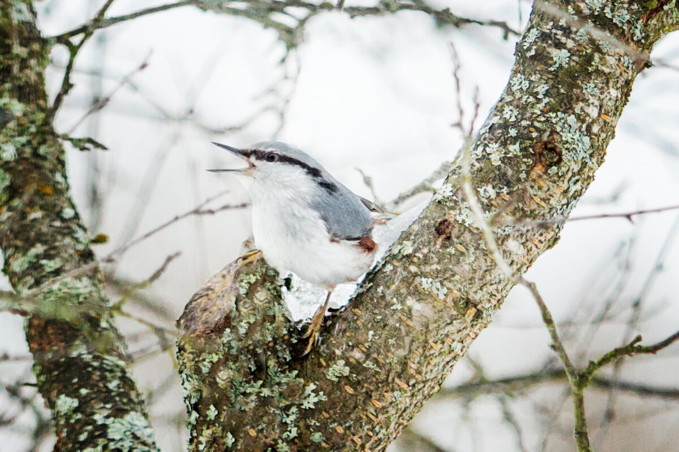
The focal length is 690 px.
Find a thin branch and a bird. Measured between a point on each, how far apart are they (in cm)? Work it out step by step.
Thin branch: at (138, 239), depth ≈ 30.2 cm
Bird: at (306, 220), depth ≈ 32.6 cm
Gap across the image ≈ 7.3 cm
Depth gap = 32.6 - 30.2 = 2.4 cm
Distance = √(gap across the image² + depth gap²) = √(7.3² + 2.4²) = 7.7 cm
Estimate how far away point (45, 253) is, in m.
0.323
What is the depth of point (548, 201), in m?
0.269
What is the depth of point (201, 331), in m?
0.284
